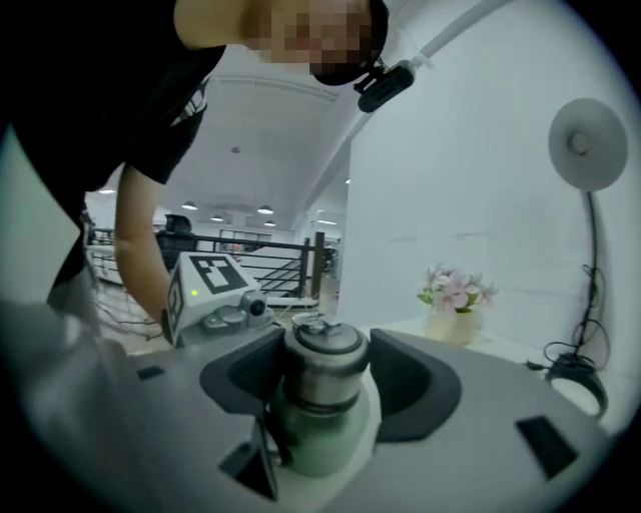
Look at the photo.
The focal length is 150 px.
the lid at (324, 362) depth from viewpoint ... 0.08 m.
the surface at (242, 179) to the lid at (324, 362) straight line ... 5.22 m.
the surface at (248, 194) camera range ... 4.51 m.
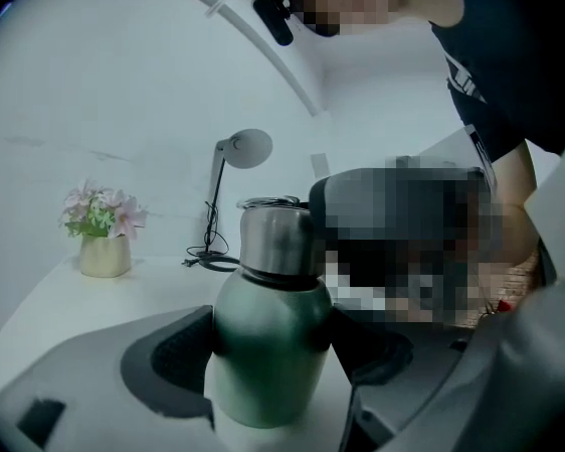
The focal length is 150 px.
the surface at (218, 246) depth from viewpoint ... 0.62 m.
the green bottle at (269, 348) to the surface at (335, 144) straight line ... 1.64 m.
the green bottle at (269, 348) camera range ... 0.07 m.
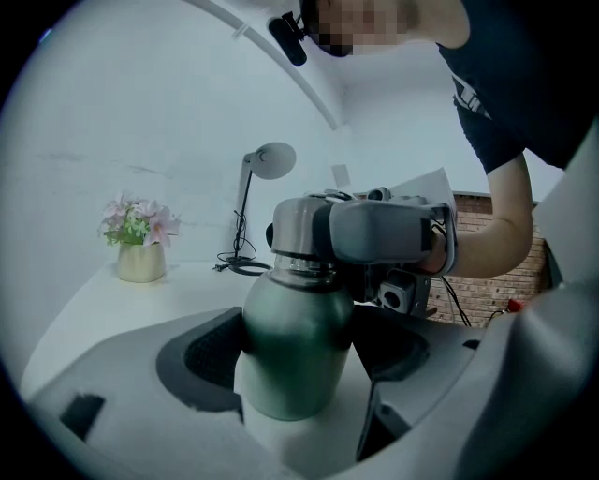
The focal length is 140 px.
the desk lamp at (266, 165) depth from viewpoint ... 0.44 m.
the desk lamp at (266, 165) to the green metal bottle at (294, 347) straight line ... 0.49 m.
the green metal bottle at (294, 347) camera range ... 0.07 m.
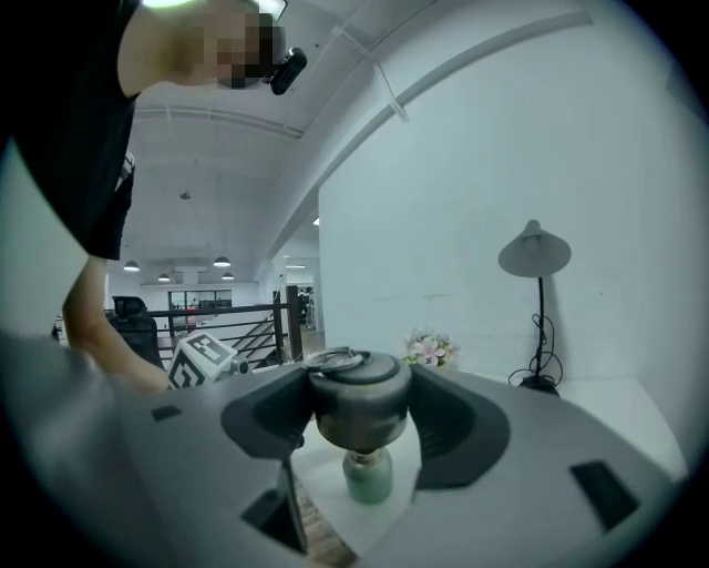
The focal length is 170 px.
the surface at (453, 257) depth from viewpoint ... 0.58 m.
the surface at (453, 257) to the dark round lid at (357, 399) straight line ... 0.64 m.
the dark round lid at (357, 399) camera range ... 0.07 m.
